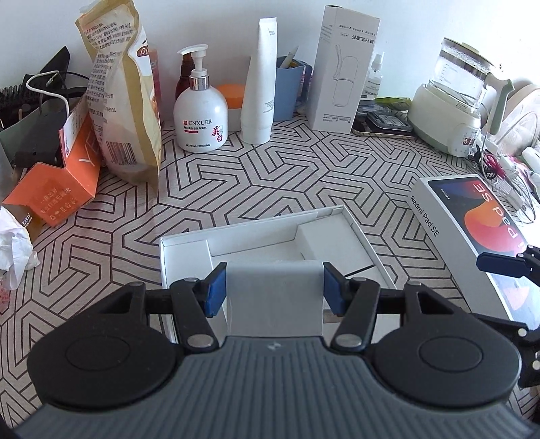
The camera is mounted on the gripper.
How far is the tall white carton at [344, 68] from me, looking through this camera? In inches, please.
~12.8 inches
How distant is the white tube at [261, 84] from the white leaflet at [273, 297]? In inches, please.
~10.3 inches
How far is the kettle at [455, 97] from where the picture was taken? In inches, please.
~14.3 inches
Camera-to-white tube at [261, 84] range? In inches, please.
~11.4 inches
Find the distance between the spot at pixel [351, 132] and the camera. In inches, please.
~16.7 inches
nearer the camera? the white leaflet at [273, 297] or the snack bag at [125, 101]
the white leaflet
